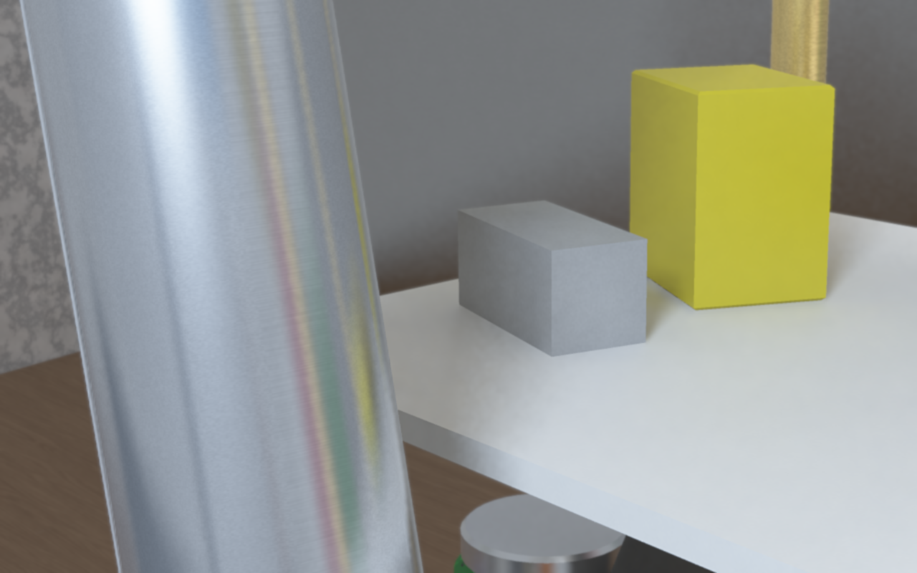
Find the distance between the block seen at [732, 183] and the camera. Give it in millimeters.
roughly 417mm
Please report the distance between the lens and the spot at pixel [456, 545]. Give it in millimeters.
roughly 3019mm
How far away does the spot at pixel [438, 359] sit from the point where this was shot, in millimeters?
roughly 385mm
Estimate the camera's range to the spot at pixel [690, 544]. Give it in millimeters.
roughly 286mm
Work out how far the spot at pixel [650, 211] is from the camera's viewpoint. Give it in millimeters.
roughly 451mm
